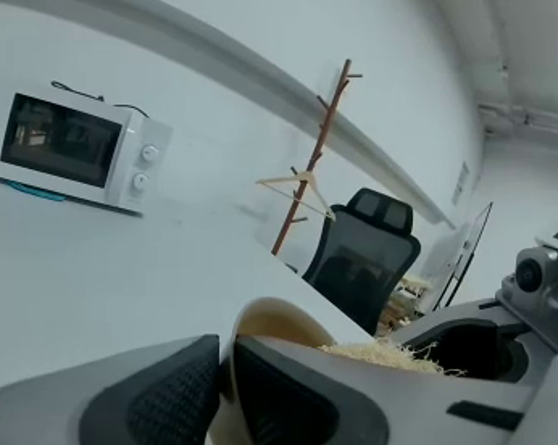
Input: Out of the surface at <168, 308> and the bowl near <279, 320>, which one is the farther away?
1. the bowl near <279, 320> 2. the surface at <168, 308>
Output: 2
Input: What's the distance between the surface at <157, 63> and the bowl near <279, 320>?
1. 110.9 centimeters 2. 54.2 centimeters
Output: 1
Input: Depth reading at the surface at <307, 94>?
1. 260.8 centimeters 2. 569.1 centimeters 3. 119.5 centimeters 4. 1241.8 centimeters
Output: 3
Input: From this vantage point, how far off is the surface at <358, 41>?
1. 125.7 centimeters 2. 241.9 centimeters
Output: 1
